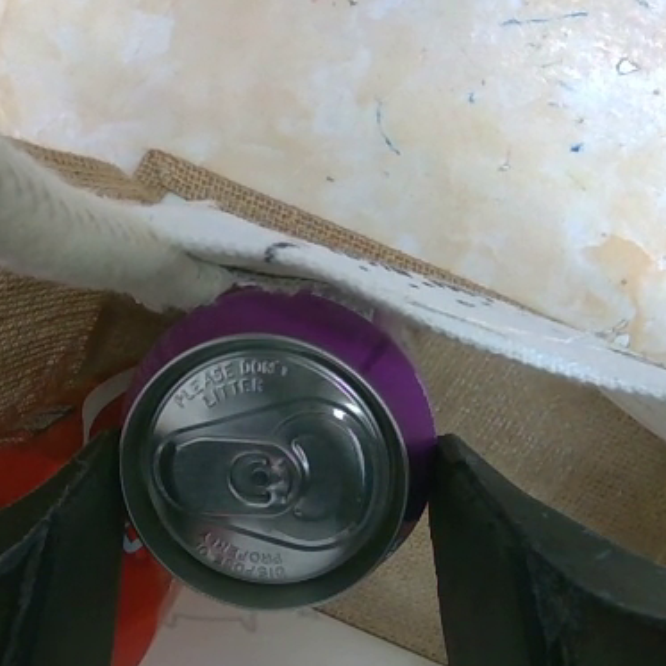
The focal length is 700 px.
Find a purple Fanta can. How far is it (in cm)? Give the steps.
Location: (277, 440)
Edges: (267, 608), (287, 295)
Size in the image = sqrt((287 - 267)**2 + (608 - 295)**2) = 314 px
Physical size ~ 5.9 cm
Depth = focal length * physical size / size in the image = 700 * 5.9 / 314 = 13.2 cm
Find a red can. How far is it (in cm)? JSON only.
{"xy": [4, 466], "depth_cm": 14.8}
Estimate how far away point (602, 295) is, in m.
0.220
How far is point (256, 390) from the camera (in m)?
0.125
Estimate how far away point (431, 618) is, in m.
0.252
